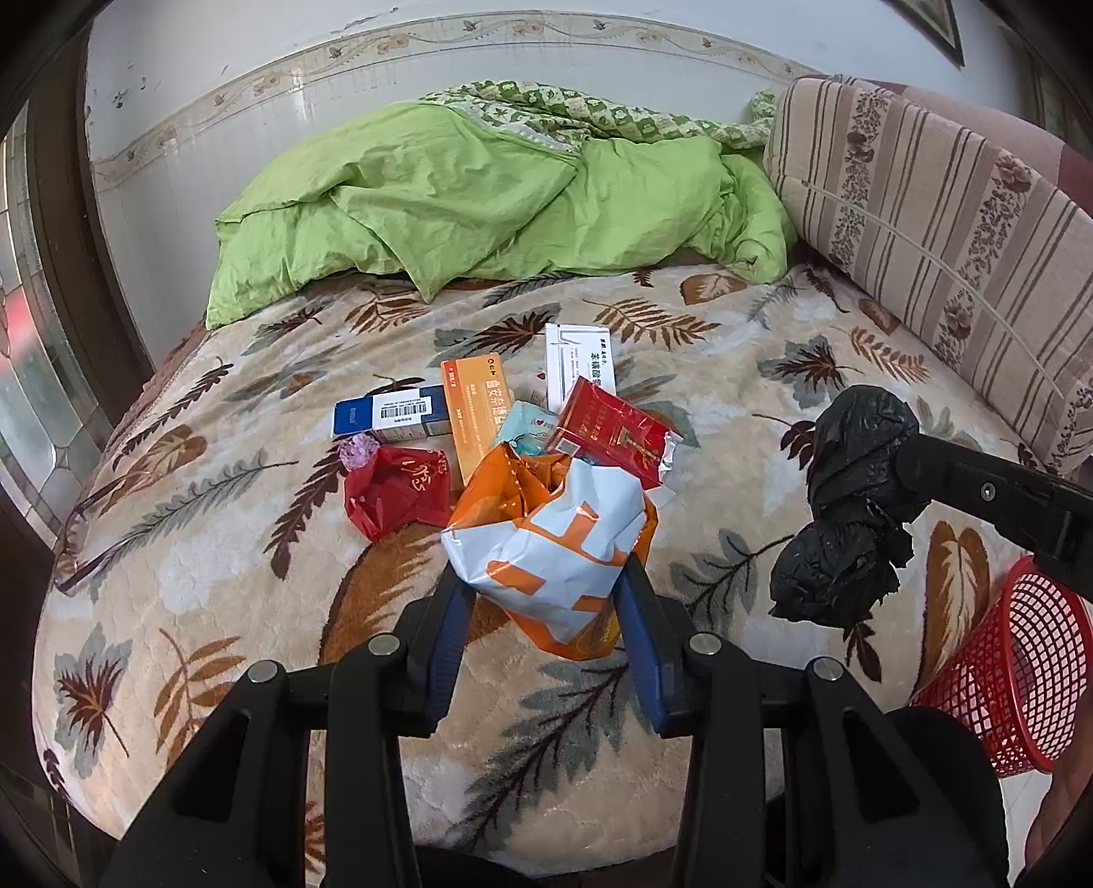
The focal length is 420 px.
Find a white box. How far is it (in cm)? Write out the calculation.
Pixel: (581, 363)
Opposite edges: (545, 369), (613, 366)
Span in the image = sqrt((613 - 545)^2 + (369 - 366)^2) = 68 px
True span ≈ 5.2 cm
Depth = focal length * true span / span in the image = 420 * 5.2 / 68 = 32.1 cm
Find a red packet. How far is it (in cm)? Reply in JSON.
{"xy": [609, 431], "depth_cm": 26.6}
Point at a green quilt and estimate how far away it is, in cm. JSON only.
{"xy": [479, 205], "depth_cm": 53.4}
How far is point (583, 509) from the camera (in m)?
0.096
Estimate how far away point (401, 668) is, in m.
0.072
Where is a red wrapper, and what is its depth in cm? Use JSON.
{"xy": [393, 489], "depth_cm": 25.0}
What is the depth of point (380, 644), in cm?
7.6
